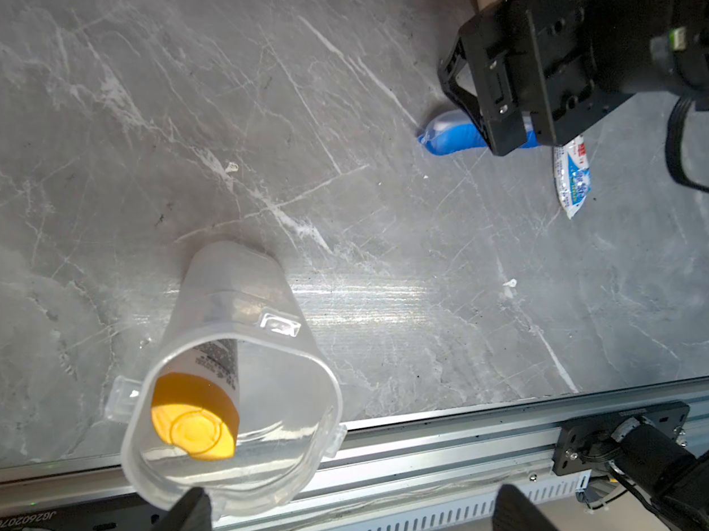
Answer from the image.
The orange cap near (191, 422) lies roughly 4 inches from the fingertips.
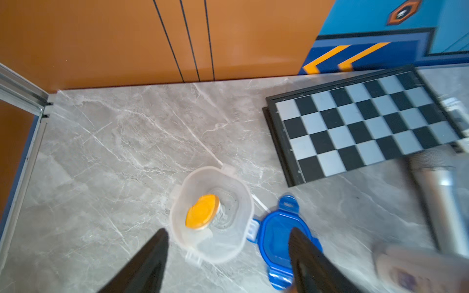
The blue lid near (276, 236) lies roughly 8 inches from the fingertips.
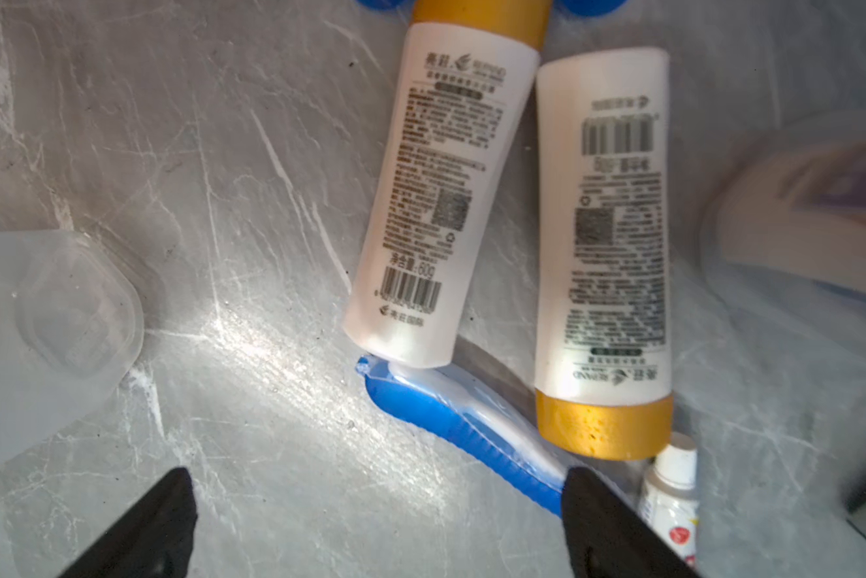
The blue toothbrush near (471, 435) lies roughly 3 inches from the fingertips.
